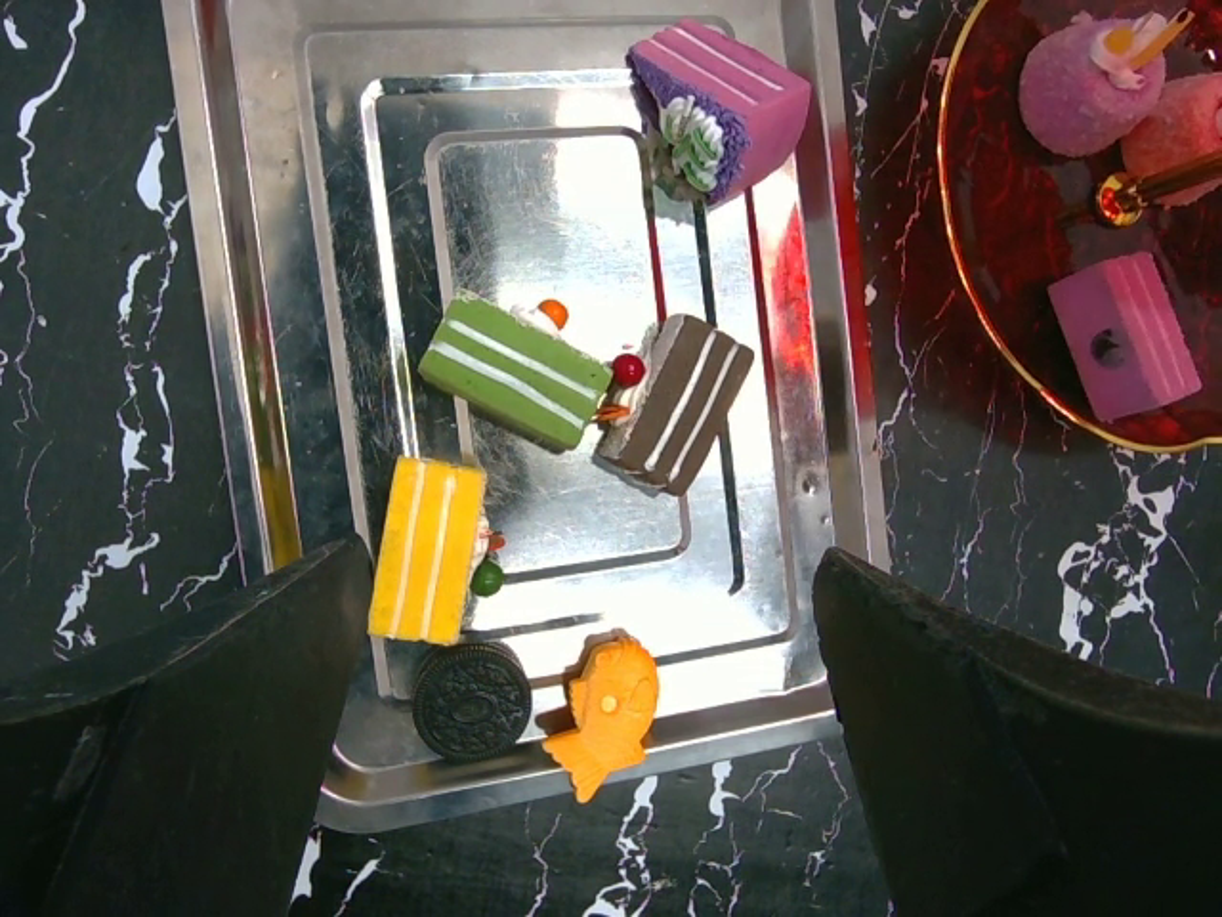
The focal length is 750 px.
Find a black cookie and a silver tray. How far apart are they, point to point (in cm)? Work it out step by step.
Black cookie: pixel (472, 688), depth ≈ 28.5 cm
Silver tray: pixel (396, 153), depth ≈ 28.7 cm
Offset in the image plane ≈ 20.8 cm
Depth offset = 28.7 - 28.5 = 0.2 cm
Straight-line distance = √(offset in the image plane² + depth offset²) = √(20.8² + 0.2²) = 20.8 cm
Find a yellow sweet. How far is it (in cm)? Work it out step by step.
Location: (422, 581)
Edges: (412, 638), (442, 463)
Size in the image = √((442 - 412)² + (638 - 463)²) = 178 px
True size ≈ 6.3 cm
Depth = focal length × true size / size in the image = 750 × 6.3 / 178 = 26.5 cm
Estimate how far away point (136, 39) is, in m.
0.269
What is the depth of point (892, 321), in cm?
33.0
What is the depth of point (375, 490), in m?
0.289
